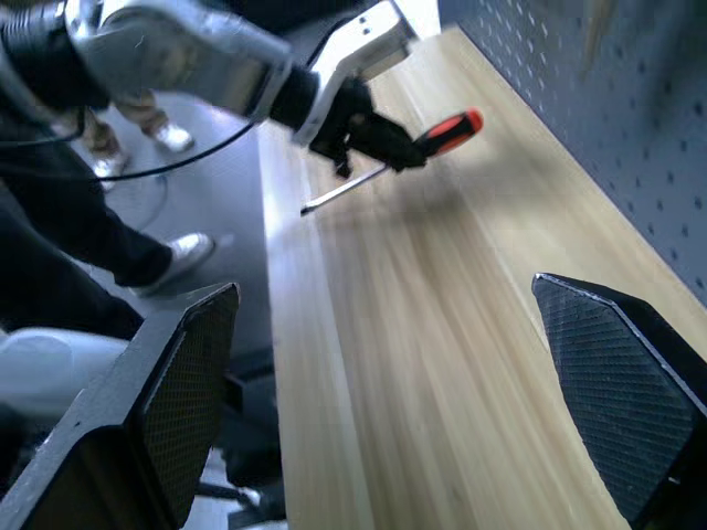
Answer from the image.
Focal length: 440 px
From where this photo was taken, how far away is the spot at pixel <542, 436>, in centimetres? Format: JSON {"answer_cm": 24.8}
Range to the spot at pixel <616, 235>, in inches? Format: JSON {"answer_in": 12.5}
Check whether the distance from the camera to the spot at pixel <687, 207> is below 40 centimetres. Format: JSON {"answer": true}
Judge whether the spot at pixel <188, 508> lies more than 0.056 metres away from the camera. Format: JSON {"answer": true}
